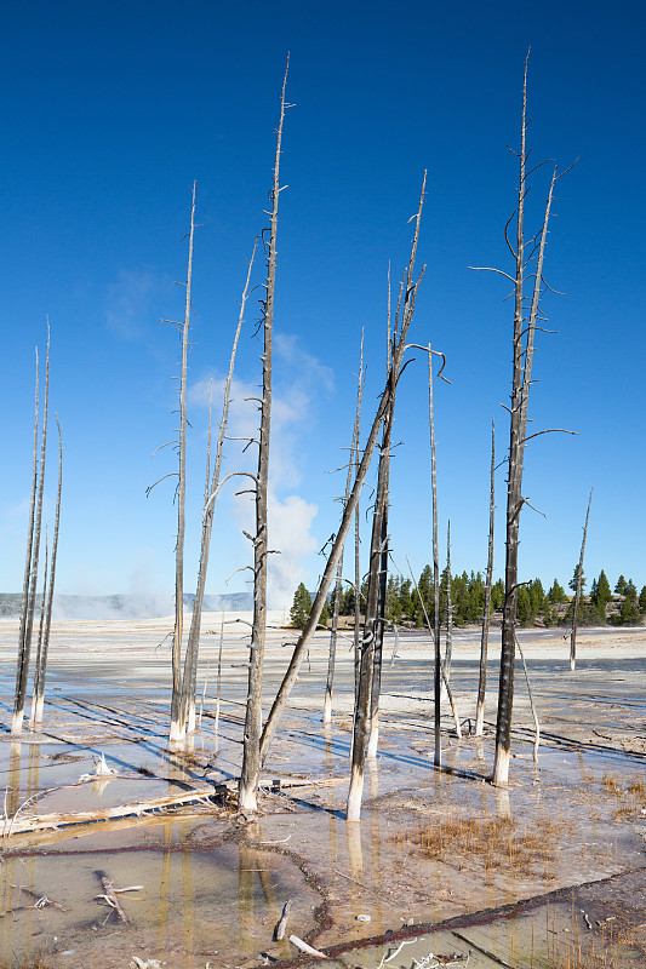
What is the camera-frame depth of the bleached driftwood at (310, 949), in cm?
620.9
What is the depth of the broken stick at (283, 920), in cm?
655.5
